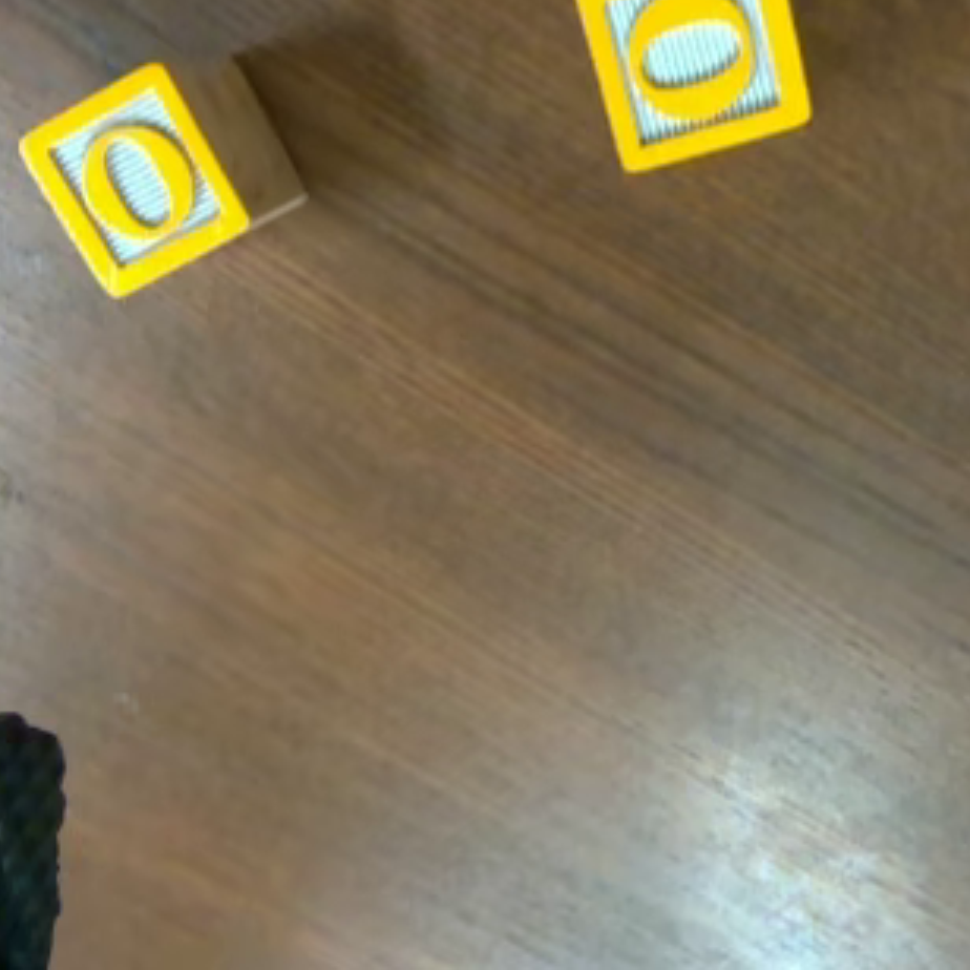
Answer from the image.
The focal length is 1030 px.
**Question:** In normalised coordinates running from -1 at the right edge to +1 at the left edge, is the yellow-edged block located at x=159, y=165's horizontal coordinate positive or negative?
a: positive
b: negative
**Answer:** a: positive

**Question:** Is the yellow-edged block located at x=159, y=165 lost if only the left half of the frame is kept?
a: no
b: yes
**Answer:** a: no

